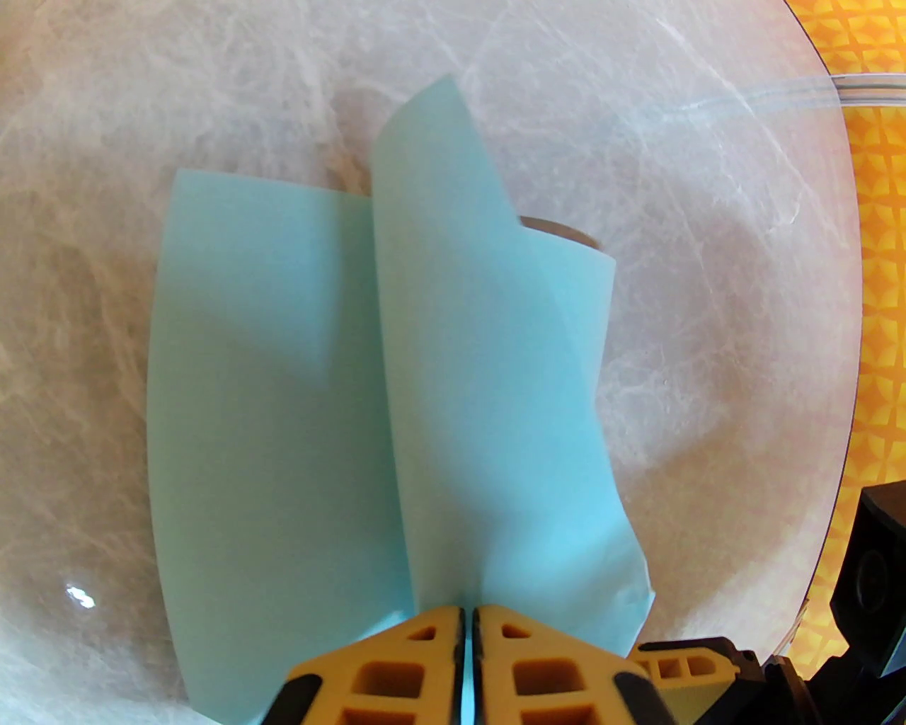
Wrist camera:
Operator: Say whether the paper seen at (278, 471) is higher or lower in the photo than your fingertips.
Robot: higher
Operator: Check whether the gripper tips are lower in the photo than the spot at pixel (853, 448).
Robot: yes
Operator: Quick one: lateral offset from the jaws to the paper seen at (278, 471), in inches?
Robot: 1.0 in to the left
